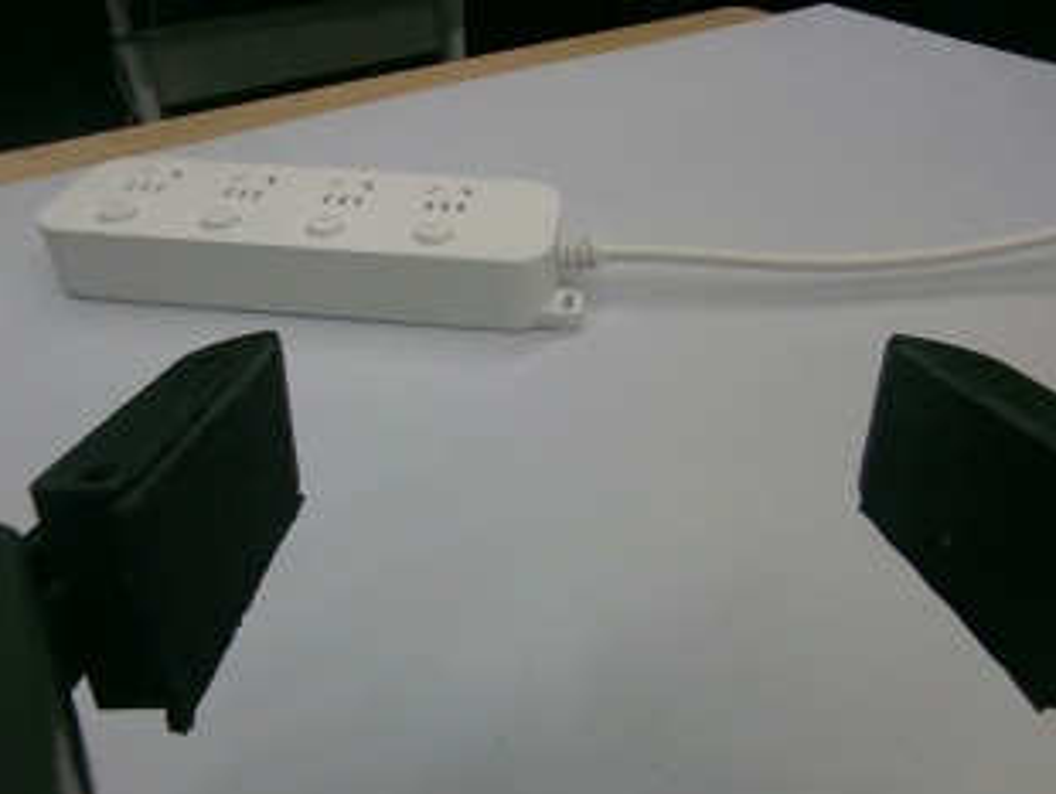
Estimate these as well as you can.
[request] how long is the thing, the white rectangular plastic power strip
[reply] 19.6 centimeters
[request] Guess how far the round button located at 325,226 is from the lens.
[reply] 27.8 centimeters
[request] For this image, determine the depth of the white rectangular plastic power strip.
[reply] 27.1 centimeters
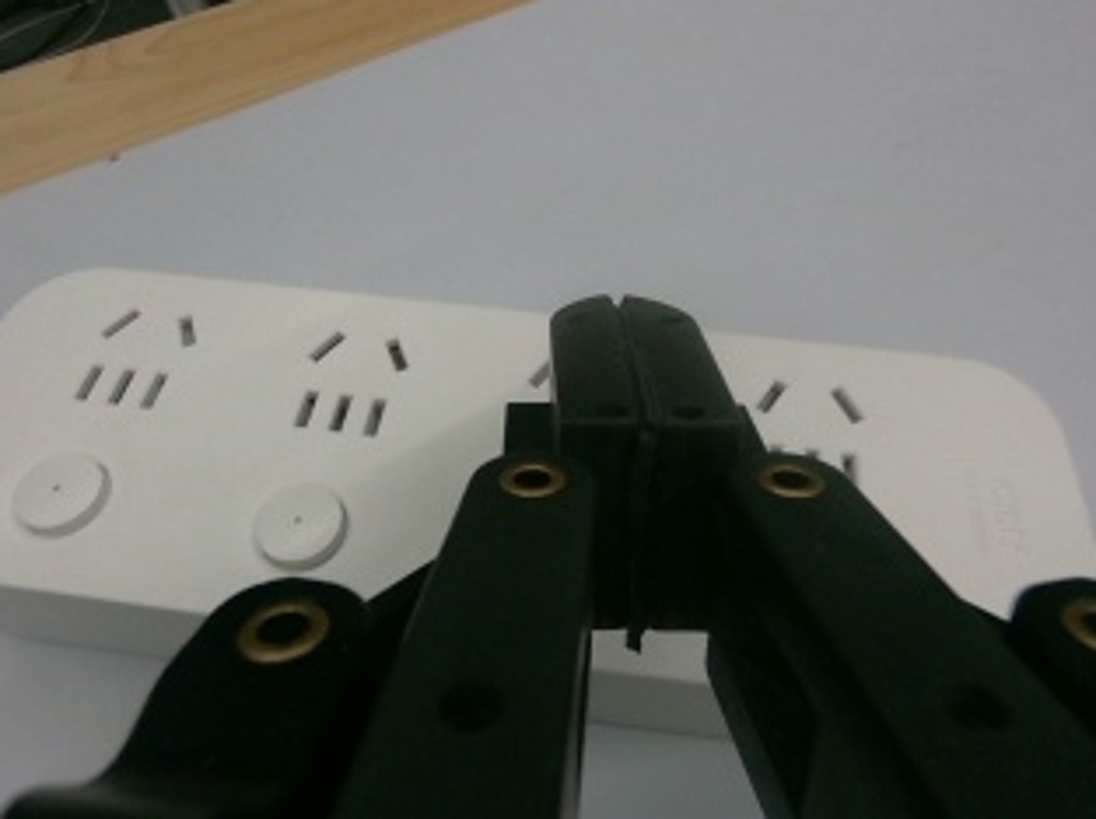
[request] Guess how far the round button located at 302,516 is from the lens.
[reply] 12.4 centimeters
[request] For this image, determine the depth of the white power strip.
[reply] 13.4 centimeters
